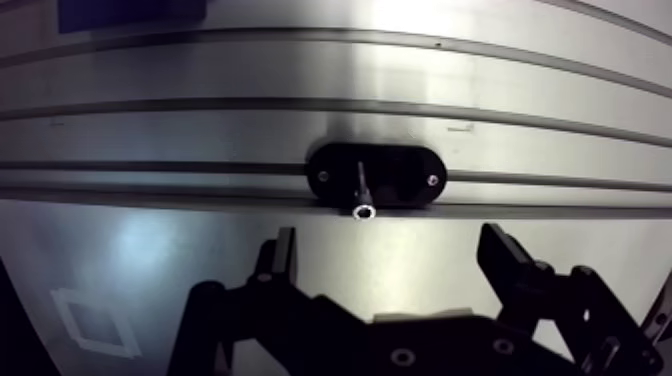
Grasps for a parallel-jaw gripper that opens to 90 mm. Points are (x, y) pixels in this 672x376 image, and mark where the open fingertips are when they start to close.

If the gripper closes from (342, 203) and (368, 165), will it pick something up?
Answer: Yes

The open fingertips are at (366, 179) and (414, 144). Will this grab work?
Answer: No

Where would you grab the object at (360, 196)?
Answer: [[334, 192], [383, 180]]

